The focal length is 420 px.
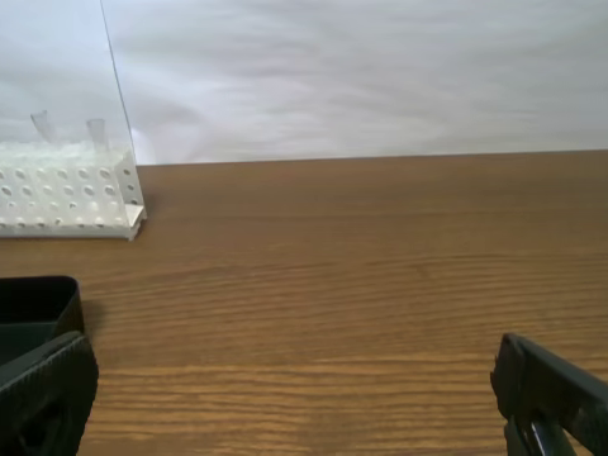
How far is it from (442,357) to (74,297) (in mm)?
278

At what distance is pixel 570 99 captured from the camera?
0.610 m

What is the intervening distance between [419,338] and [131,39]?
49.9 centimetres

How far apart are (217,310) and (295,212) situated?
18.1 centimetres

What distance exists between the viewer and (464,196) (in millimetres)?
530

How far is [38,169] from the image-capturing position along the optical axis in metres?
0.411

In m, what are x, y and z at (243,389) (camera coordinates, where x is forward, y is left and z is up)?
(0.287, 0.042, -0.113)

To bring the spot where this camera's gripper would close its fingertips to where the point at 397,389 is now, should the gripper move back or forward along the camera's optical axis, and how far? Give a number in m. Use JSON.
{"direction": "forward", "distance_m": 0.190}

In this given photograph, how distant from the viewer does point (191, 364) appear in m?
0.306

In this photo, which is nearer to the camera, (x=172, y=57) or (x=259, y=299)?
(x=259, y=299)

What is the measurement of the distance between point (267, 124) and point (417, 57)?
0.225 meters

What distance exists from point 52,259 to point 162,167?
233 millimetres

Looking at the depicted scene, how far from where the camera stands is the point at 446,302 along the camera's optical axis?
364 mm

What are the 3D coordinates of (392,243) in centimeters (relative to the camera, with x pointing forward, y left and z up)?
(44.2, -9.3, -1.7)

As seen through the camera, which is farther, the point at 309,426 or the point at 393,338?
the point at 393,338

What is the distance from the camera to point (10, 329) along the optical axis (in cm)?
33.1

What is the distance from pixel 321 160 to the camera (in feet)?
2.069

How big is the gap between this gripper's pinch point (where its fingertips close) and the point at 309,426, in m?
0.193

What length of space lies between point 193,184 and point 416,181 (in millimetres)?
303

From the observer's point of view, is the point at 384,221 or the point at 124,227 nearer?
the point at 124,227

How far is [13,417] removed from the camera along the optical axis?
0.228ft

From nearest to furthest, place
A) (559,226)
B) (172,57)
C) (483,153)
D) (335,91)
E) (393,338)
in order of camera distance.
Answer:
(393,338), (559,226), (172,57), (335,91), (483,153)

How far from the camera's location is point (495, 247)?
1.424 ft

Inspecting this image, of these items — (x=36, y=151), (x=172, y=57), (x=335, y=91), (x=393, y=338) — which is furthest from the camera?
(x=335, y=91)

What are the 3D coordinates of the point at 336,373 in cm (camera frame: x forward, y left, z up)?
(29.9, -2.3, -10.5)

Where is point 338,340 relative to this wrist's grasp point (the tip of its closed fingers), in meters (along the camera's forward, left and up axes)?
(0.229, -0.029, -0.059)

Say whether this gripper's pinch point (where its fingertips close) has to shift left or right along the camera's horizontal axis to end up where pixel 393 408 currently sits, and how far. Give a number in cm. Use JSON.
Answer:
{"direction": "right", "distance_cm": 6.1}
